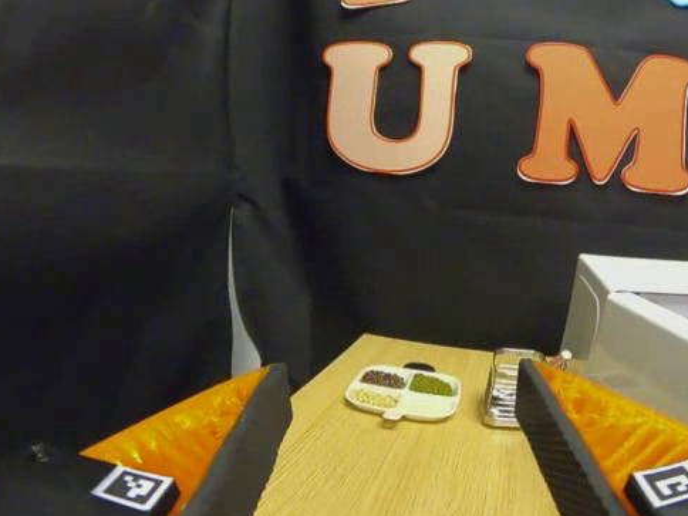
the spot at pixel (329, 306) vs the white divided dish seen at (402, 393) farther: spot at pixel (329, 306)
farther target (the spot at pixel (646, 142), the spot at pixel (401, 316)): spot at pixel (401, 316)
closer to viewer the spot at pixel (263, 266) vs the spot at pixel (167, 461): spot at pixel (167, 461)
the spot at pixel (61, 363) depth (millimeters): 635
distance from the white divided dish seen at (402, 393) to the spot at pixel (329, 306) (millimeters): 492
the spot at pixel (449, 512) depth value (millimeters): 396
